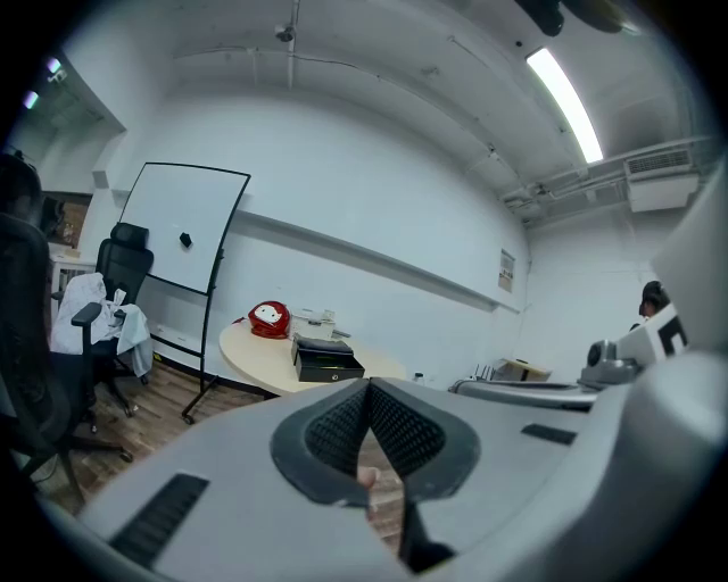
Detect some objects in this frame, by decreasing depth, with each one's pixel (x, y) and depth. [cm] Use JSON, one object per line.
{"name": "white box", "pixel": [308, 323], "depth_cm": 86.8}
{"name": "red plush toy", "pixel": [270, 319], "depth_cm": 82.0}
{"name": "black box", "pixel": [314, 360], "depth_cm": 61.4}

